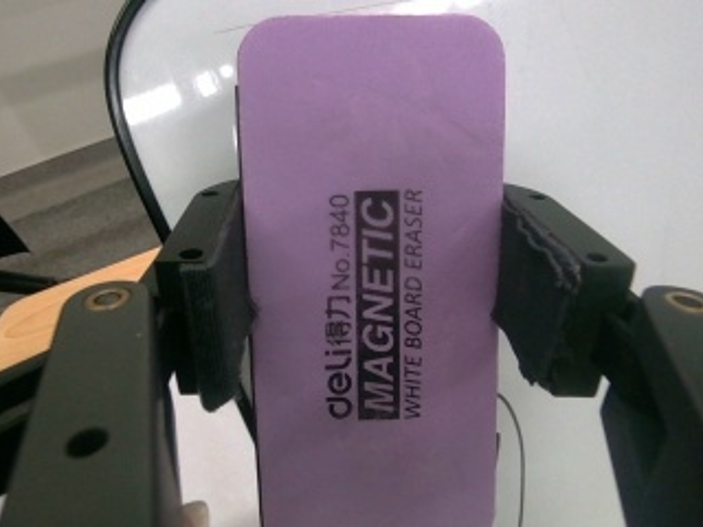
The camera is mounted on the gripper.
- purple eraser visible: true
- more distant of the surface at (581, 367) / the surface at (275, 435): surface at (275, 435)
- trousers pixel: no trousers in view
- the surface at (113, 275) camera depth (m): 0.405
